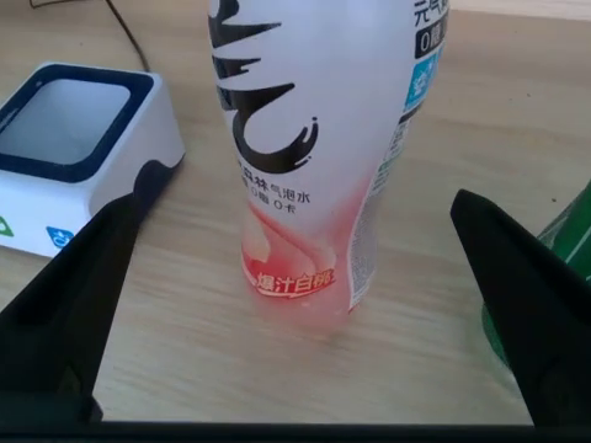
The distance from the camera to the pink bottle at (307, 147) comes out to 110 mm.
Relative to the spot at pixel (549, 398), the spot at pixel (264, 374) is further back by 116 mm.
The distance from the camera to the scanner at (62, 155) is 210 mm.
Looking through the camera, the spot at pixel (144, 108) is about 230 mm away.
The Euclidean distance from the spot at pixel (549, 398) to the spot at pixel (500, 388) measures 132 mm.
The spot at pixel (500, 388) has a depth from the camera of 201 mm.
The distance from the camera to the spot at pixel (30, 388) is 64 mm.
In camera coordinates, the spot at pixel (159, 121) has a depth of 245 mm.
